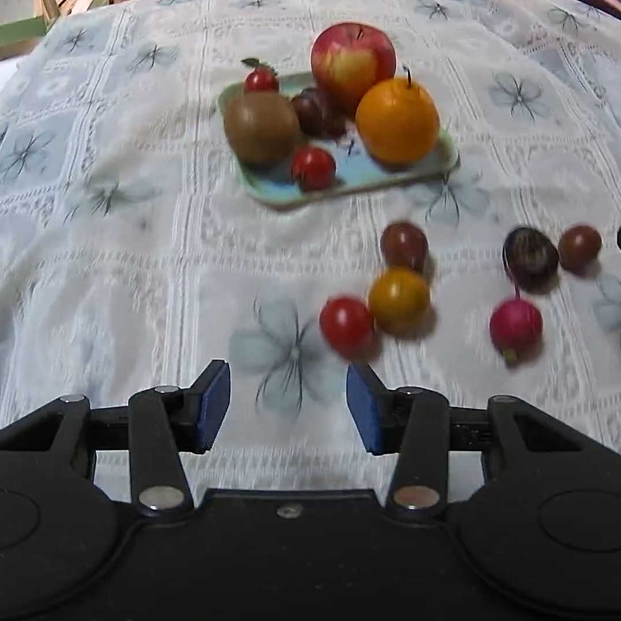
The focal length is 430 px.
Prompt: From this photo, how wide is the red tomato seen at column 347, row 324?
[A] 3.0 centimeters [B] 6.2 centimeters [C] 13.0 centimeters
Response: A

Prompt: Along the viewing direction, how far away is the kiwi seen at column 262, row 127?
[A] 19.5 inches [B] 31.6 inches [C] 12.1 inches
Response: C

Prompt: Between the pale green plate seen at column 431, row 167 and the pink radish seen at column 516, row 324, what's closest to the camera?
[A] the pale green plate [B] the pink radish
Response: B

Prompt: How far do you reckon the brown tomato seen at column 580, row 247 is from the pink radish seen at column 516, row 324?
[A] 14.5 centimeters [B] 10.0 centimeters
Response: B

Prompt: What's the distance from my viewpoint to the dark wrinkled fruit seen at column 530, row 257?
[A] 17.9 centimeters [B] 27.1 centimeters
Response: B

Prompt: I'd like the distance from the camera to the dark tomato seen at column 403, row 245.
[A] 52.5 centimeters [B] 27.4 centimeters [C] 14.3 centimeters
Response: B

